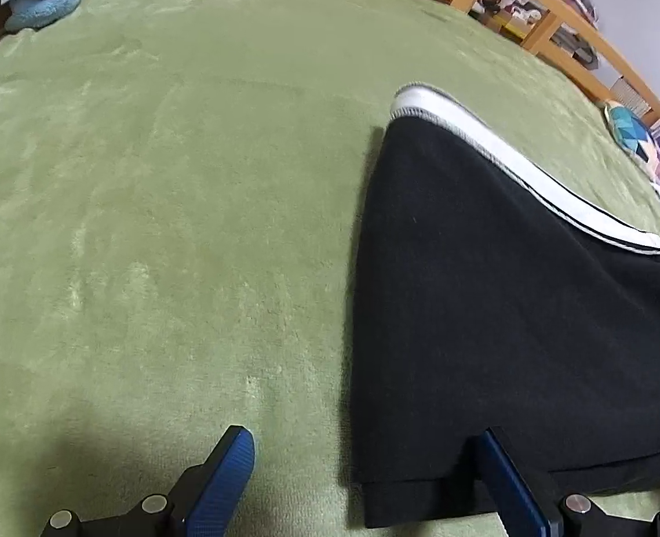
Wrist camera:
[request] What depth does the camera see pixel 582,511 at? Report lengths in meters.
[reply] 0.051 meters
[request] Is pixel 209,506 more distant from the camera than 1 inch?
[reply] Yes
